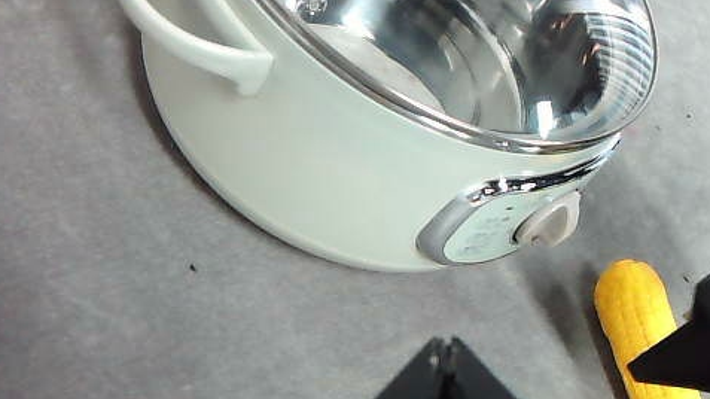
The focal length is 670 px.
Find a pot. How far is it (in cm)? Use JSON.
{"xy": [329, 149], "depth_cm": 27.4}
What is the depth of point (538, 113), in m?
0.405
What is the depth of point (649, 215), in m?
0.521
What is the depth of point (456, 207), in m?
0.295
